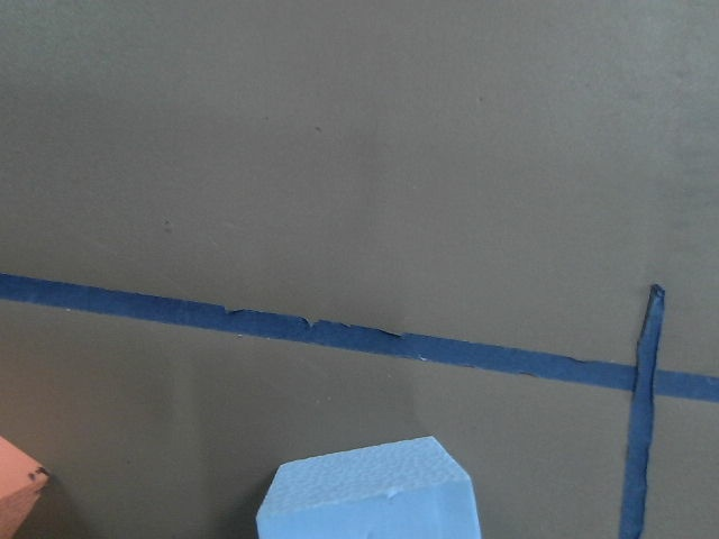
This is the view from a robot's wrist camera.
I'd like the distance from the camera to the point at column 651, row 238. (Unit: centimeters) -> ~20.7cm
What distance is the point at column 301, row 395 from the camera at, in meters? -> ~0.199m
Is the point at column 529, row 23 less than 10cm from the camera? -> no
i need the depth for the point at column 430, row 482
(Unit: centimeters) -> ~14.3cm
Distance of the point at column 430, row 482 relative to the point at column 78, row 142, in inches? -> ~7.1in
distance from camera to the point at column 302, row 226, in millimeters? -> ~205mm
